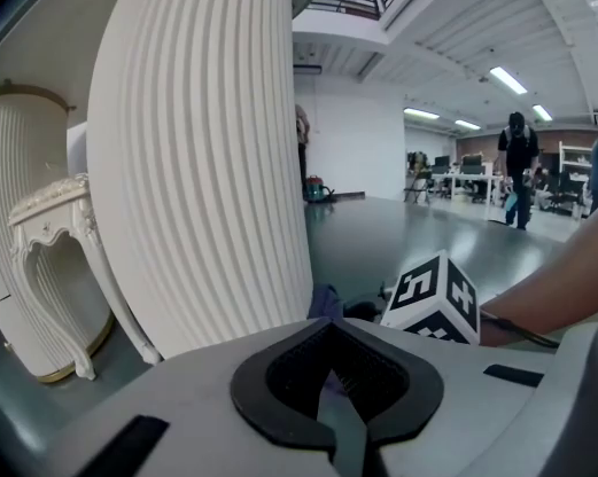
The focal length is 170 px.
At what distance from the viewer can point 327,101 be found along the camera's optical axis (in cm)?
264.4

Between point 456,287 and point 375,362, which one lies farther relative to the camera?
point 456,287

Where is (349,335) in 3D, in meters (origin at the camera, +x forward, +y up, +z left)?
(0.083, -0.052, -0.026)

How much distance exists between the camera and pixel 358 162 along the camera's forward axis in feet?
9.988

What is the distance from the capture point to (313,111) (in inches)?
106.26

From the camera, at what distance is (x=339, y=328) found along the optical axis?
9.2 centimetres

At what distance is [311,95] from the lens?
2.591 meters

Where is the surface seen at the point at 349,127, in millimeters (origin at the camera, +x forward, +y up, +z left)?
(2823, 2096, -898)

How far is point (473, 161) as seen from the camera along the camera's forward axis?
2.682 meters

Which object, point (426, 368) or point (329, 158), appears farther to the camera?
point (329, 158)

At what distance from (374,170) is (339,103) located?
57.89 inches

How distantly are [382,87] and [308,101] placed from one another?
1.628 m

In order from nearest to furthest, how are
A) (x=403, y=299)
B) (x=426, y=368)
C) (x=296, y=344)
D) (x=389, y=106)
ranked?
1. (x=426, y=368)
2. (x=296, y=344)
3. (x=403, y=299)
4. (x=389, y=106)

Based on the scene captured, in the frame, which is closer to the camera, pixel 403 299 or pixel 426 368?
pixel 426 368

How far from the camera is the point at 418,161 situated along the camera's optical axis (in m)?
3.027

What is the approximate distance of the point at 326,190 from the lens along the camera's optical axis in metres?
2.935

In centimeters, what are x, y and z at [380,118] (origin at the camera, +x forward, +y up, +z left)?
(277.7, 240.9, -155.3)

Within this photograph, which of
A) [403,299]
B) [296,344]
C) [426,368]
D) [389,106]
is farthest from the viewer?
[389,106]

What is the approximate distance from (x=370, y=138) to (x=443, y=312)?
368.2 centimetres

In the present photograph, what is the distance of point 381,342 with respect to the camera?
7.0 centimetres

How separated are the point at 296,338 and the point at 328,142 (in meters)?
3.391

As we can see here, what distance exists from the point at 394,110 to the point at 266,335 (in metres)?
4.230

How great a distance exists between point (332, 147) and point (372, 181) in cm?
106.2
